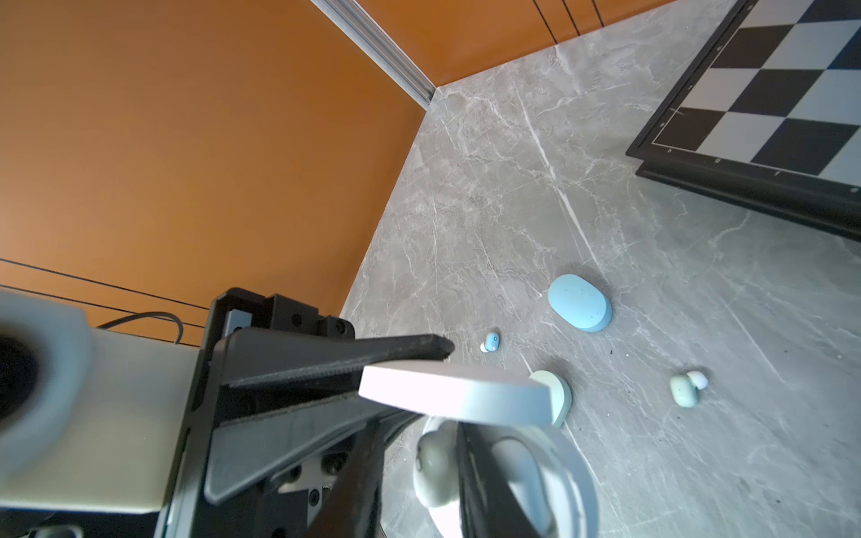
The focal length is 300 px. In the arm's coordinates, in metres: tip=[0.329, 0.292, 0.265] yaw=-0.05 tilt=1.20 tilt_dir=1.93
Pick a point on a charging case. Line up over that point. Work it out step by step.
Charging case: pixel (465, 396)
Spot straight below the gripper: (639, 449)
Gap right in the image ≈ 0.035 m (as if seen from straight overhead; perspective puts the point's pixel left of the landing spot)
Gap up in the image ≈ 0.004 m
Image right, in the arm's axes = (cos(yaw), sin(yaw)) = (cos(-0.05), sin(-0.05)) = (0.999, -0.050)
Image up, in the arm's axes = (-sin(yaw), cos(yaw)) = (0.050, 0.999)
Move = gap right × image right + gap up × image up = 0.035 × (0.999, -0.050) + 0.004 × (0.050, 0.999) = (0.035, 0.002) m
Goal = tip + move = (0.329, 0.292) + (0.035, 0.002) = (0.364, 0.294) m
Distance to move = √(0.035² + 0.002²) = 0.035 m
Lined up before moving (within 0.02 m)? 0.035 ≥ 0.02, so no
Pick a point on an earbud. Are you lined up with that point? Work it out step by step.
Earbud: pixel (433, 465)
Spot straight below the gripper: (639, 449)
Gap right in the image ≈ 0.006 m (as if seen from straight overhead; perspective puts the point's pixel left of the landing spot)
Gap up in the image ≈ -0.009 m
Image right, in the arm's axes = (cos(yaw), sin(yaw)) = (cos(-0.05), sin(-0.05)) = (0.999, -0.050)
Image up, in the arm's axes = (-sin(yaw), cos(yaw)) = (0.050, 0.999)
Move = gap right × image right + gap up × image up = 0.006 × (0.999, -0.050) + (-0.009) × (0.050, 0.999) = (0.006, -0.009) m
Goal = tip + move = (0.329, 0.292) + (0.006, -0.009) = (0.335, 0.283) m
Distance to move = √(0.006² + (-0.009)²) = 0.011 m
Lined up (within 0.02 m)? 0.011 < 0.02, so yes
